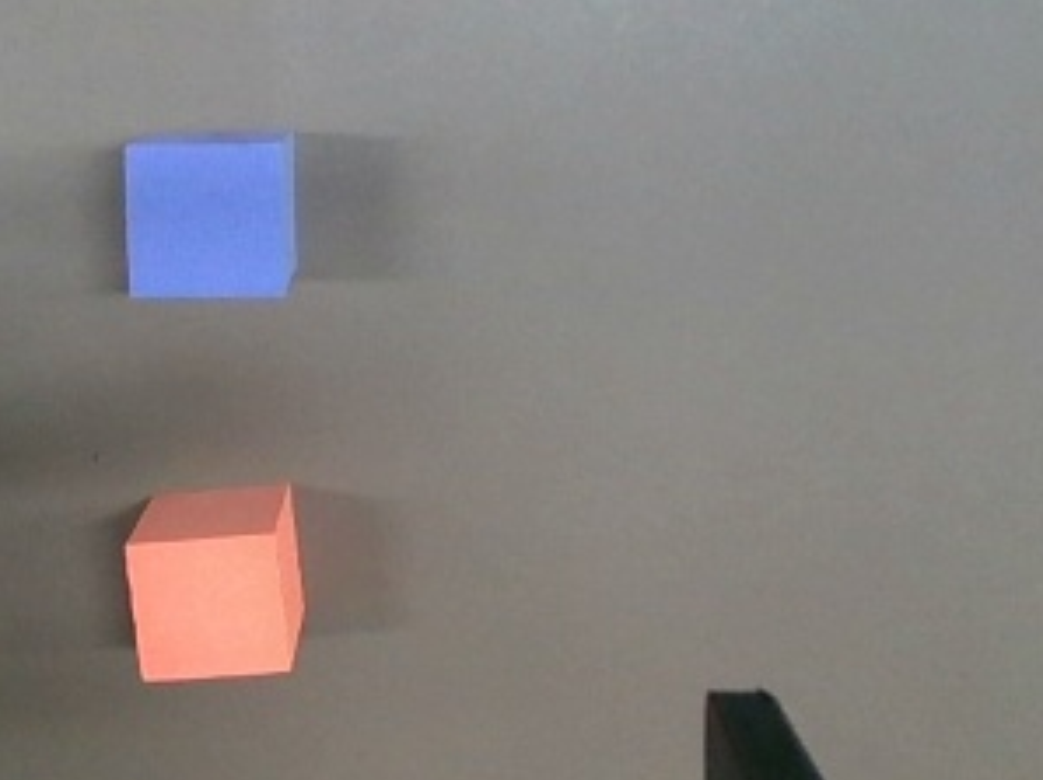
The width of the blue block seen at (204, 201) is 65 mm.
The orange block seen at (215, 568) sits 543 mm from the camera.
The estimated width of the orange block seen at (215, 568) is 68 mm.
